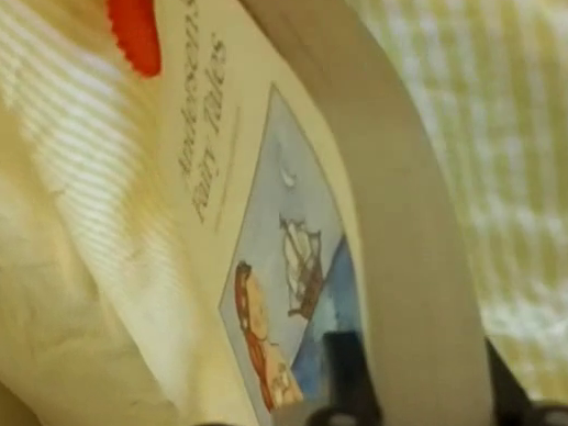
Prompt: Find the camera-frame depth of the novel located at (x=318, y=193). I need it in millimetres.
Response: Along the camera's viewing axis, the novel located at (x=318, y=193) is 161 millimetres out.

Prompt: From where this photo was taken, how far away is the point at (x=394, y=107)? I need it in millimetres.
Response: Relative to the camera, the point at (x=394, y=107) sits at a depth of 157 millimetres.

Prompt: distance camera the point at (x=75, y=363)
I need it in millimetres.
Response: From the lens, the point at (x=75, y=363) is about 1059 millimetres away.

